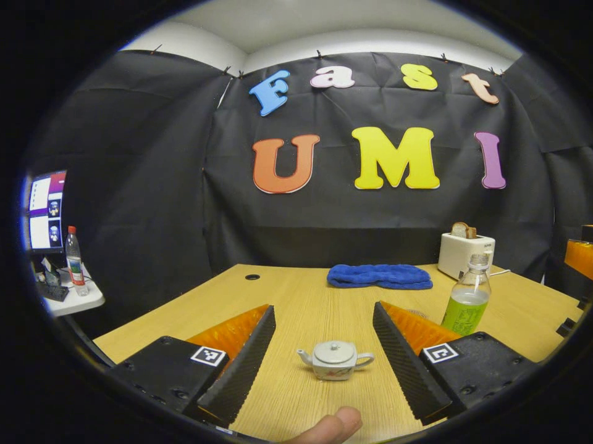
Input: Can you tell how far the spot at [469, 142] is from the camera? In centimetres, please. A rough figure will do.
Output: 50 centimetres.
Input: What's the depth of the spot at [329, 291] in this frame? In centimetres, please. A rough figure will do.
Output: 51 centimetres.
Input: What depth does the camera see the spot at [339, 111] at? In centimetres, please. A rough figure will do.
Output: 71 centimetres.
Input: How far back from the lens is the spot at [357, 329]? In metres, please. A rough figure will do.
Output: 0.31 metres.
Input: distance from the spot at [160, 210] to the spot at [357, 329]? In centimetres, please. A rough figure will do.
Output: 84 centimetres.
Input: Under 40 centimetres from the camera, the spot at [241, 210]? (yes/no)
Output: No.
